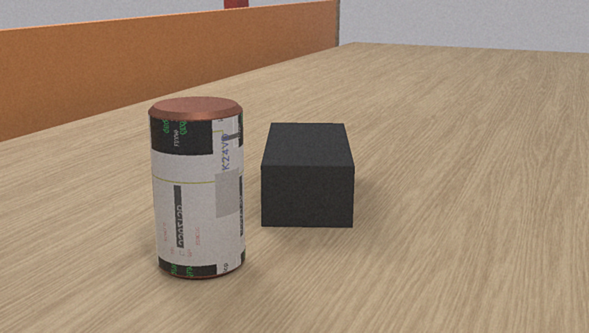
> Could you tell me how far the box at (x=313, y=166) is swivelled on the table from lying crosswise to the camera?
89°
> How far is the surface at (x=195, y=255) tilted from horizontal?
90°
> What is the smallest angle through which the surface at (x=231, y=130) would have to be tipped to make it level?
90°
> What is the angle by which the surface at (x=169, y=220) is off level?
90°
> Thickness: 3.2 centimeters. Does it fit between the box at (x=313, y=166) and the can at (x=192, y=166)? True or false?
True
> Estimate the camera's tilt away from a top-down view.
73°
